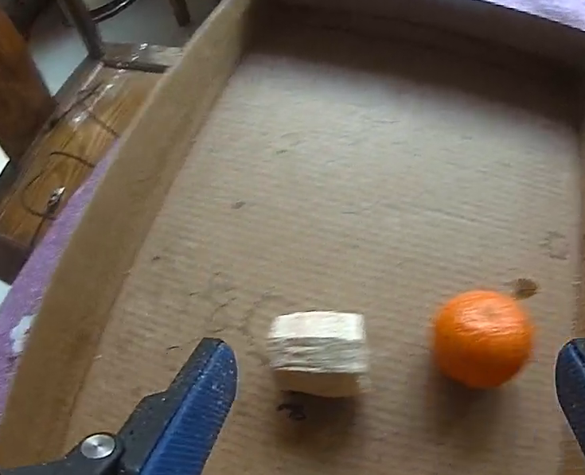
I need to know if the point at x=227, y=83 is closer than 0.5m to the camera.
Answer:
Yes.
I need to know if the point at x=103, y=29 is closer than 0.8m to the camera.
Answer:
No.
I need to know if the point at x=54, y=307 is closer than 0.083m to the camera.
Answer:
No.
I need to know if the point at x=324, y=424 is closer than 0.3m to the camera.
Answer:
Yes.
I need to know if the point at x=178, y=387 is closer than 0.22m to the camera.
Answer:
Yes.
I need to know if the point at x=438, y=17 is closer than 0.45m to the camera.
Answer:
Yes.
